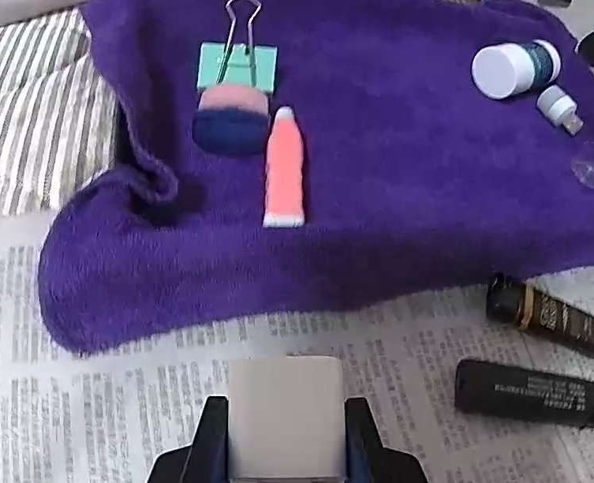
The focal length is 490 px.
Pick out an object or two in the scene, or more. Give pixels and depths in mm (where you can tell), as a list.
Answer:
- newspaper [104, 451]: 143 mm
- clear dome cap [593, 163]
- green binder clip [238, 66]: 250 mm
- purple towel [372, 183]: 232 mm
- pink-and-blue puff [232, 120]: 215 mm
- pink tube [285, 171]: 209 mm

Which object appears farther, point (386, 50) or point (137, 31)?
point (386, 50)

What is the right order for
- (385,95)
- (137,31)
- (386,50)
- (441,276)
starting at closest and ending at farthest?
(441,276) → (137,31) → (385,95) → (386,50)

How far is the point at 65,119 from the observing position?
235 millimetres

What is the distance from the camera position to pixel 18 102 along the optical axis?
238 mm

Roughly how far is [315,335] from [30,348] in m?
0.11

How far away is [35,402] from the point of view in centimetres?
14.7

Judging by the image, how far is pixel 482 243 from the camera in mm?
187

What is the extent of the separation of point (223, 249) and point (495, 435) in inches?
5.01

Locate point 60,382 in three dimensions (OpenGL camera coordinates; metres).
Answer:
(-0.085, -0.049, -0.154)

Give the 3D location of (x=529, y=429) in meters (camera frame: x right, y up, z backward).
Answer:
(0.098, -0.076, -0.174)

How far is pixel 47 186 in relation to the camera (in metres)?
0.21

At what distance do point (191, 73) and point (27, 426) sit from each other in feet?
0.66

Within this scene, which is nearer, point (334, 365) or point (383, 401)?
point (334, 365)

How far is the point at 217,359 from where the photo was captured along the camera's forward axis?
17.2 centimetres

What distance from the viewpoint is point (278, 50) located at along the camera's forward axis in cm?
28.8

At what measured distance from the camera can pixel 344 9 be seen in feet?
0.99

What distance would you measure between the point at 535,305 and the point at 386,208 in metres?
0.08
